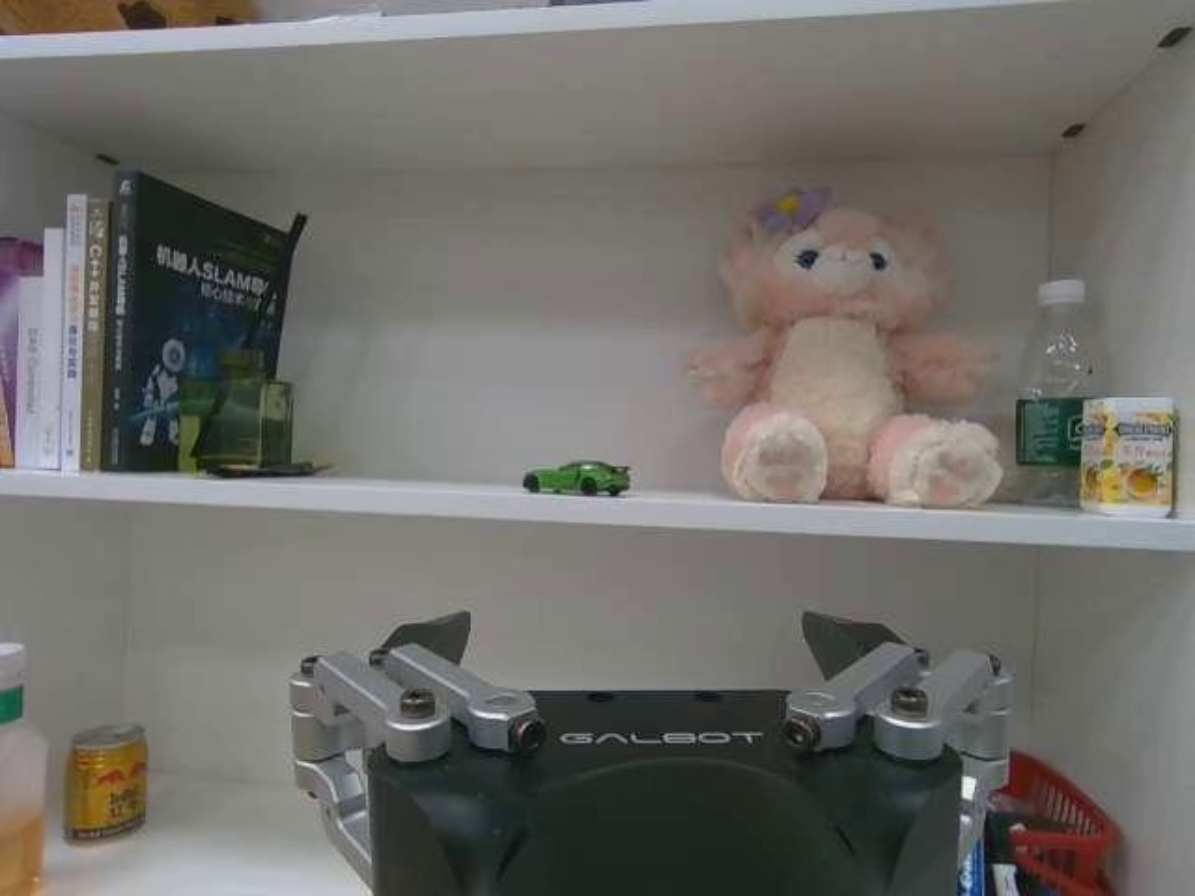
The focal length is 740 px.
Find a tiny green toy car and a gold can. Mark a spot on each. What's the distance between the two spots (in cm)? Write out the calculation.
Tiny green toy car: at (576, 478), depth ~ 51.9 cm
Gold can: at (105, 781), depth ~ 66.9 cm
Difference across the image ~ 51.8 cm
Depth difference = 66.9 - 51.9 = 15.0 cm
Total distance = sqrt(difference across the image**2 + depth difference**2) = sqrt(51.8**2 + 15.0**2) = 53.9 cm
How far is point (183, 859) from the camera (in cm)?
65.1
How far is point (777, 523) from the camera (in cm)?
48.6
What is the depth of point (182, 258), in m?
0.665
